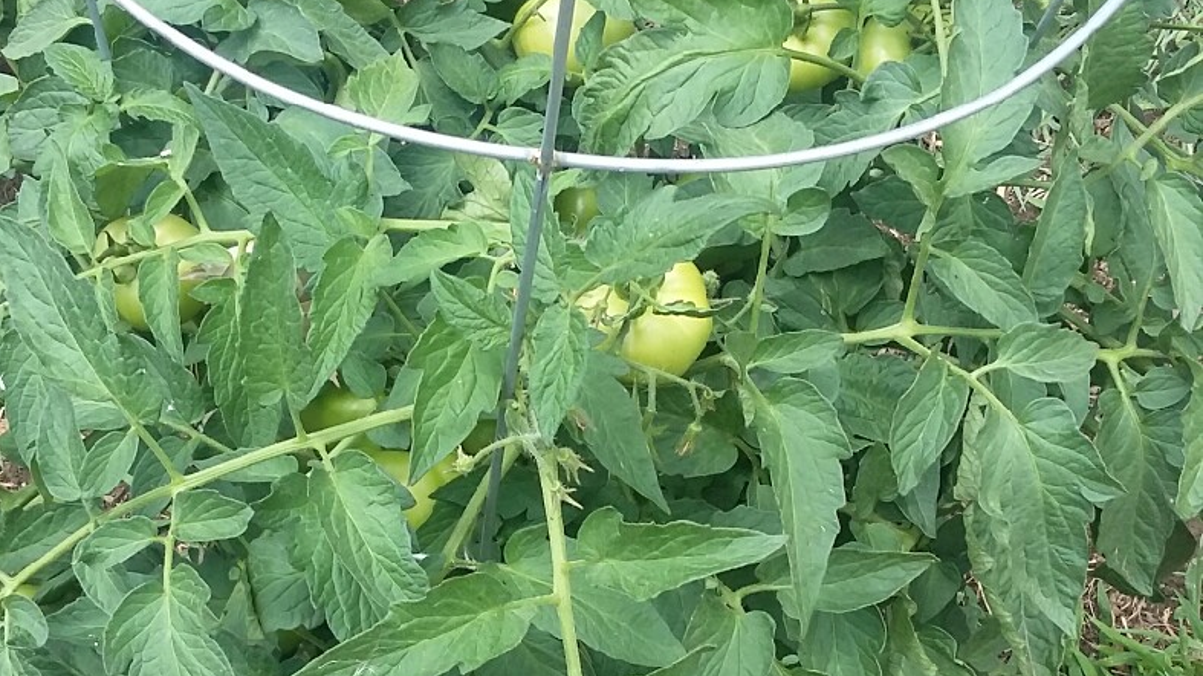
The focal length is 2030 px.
distance from the tomato leaf at pixel (1031, 525) to the unripe tomato fruit at pixel (656, 321)? No need to be exact.
19 cm.
Give me the range from the camera to the unripe tomato fruit at pixel (656, 321). No need to be exact.
92 cm.
How wide must the gripper open to fit around the unripe tomato fruit at pixel (656, 321)? No need to be exact.
6 cm.
Give me the depth of the tomato leaf at pixel (1031, 525). No need to be exact.
88 cm.
